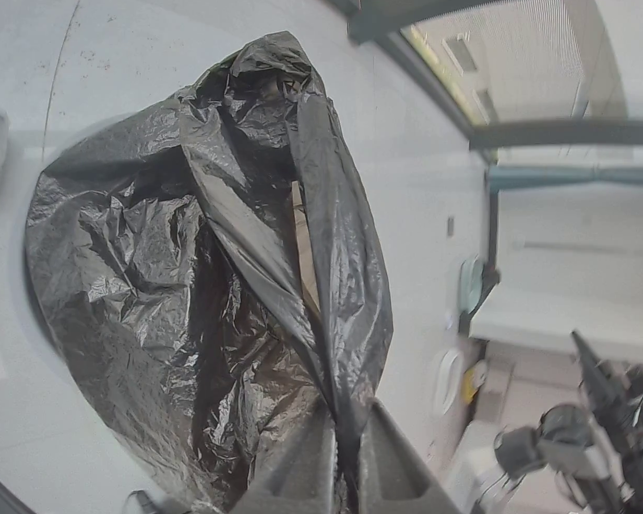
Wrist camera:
(1) Along the viewing direction, how far away is pixel column 429, row 244? Tell me briefly.
Solution: Roughly 1197 millimeters from the viewpoint.
(2) Camera-to-pixel column 394, row 167 range? Answer in a sentence.
Solution: I'd say 901 millimeters.
(3) Checking: how far is pixel column 437, row 269 from my camera right now? Answer in a sentence.
Solution: The depth is 1302 millimeters.
(4) I want to know how far pixel column 460, row 310 is from the camera. Answer in a sentence.
Solution: That's 1732 millimeters.
(5) Tell me how far into the scene pixel column 259, row 31 sits, measured from the camera. Answer in a sentence.
Solution: It's about 455 millimeters away.
